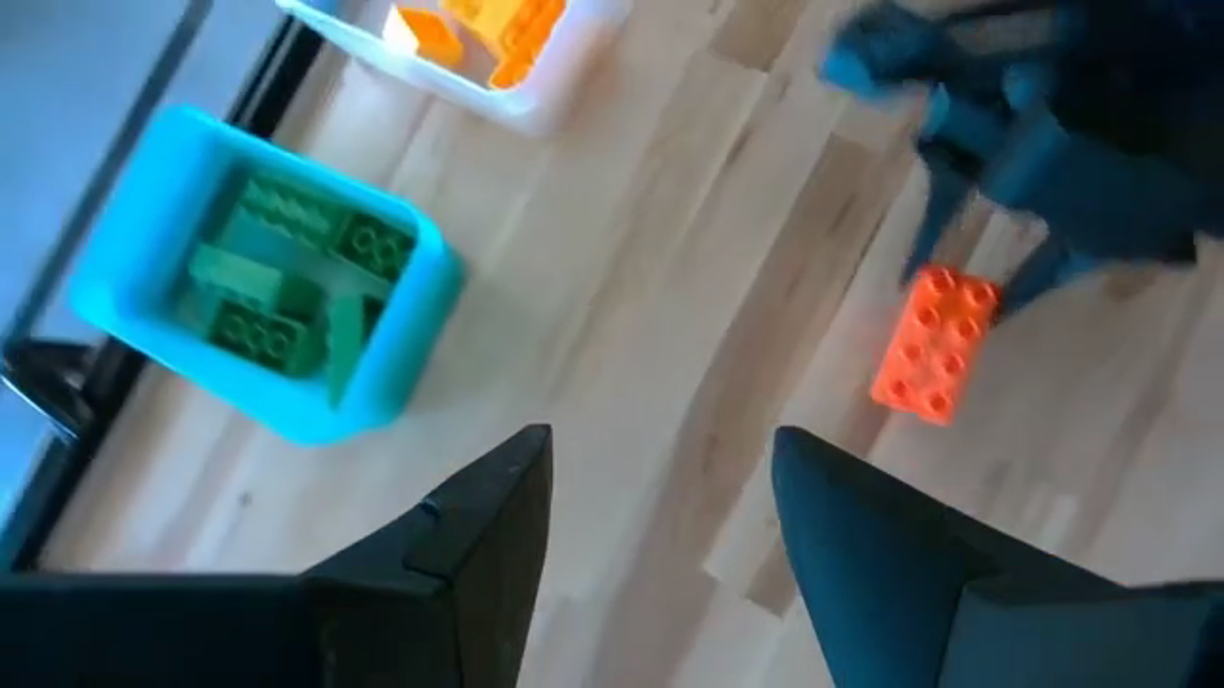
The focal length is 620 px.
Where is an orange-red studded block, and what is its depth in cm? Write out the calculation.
Location: (953, 299)
Endpoints: (908, 412), (963, 275)
Size in the image = sqrt((963 - 908)^2 + (412 - 275)^2) = 148 px
True size: about 6.6 cm
Distance = focal length * true size / size in the image = 620 * 6.6 / 148 = 27.6 cm
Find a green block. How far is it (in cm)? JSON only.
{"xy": [270, 289], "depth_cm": 34.5}
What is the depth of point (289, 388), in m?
0.348
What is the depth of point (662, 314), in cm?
32.9
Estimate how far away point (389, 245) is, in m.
0.346
